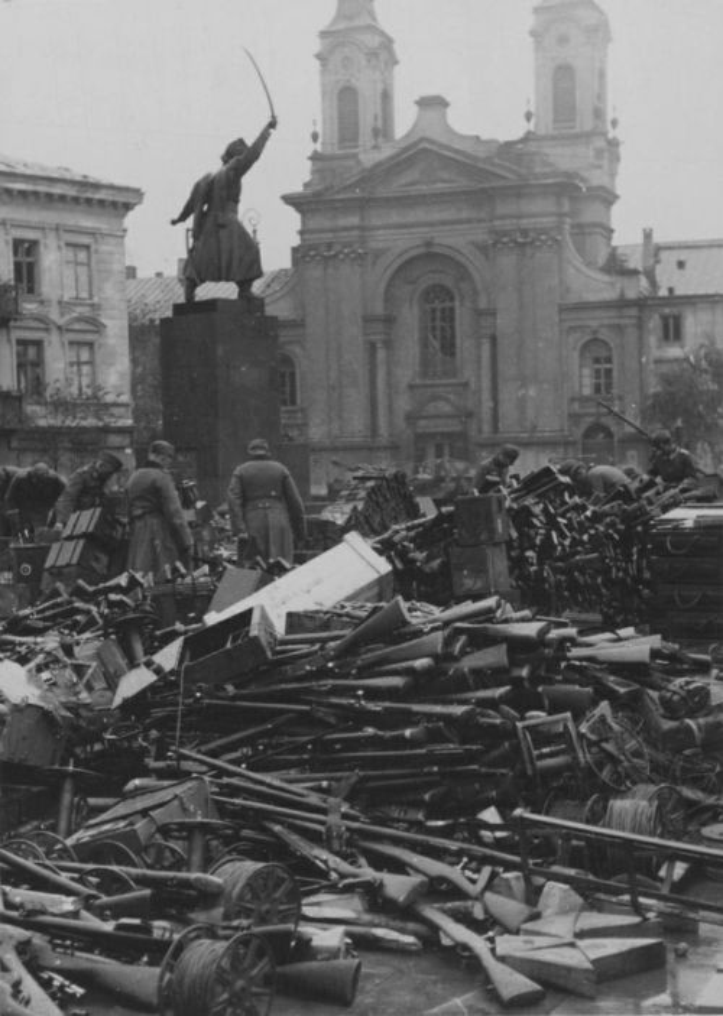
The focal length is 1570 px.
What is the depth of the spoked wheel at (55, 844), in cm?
702.7
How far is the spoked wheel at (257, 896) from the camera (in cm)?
616.0
